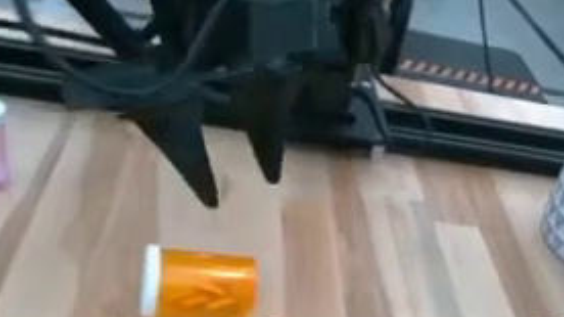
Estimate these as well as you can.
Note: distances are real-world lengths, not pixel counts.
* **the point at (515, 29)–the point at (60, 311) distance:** 148.2in
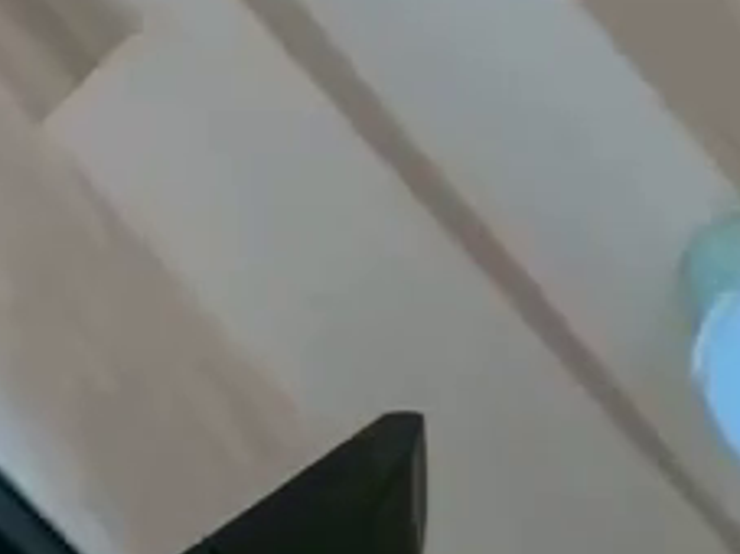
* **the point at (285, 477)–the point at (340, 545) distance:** 5.4in
